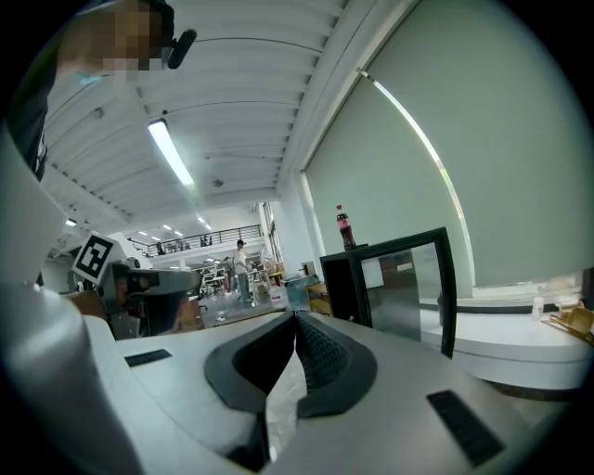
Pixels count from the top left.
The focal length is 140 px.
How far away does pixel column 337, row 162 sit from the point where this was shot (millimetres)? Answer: Estimated at 1592 mm.
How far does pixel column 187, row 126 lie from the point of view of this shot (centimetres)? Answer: It's about 125.0 cm away.
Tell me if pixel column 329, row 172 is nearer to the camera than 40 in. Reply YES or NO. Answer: NO
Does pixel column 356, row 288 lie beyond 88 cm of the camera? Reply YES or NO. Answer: NO
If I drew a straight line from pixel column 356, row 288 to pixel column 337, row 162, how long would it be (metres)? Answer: About 1.618 m, straight-line.
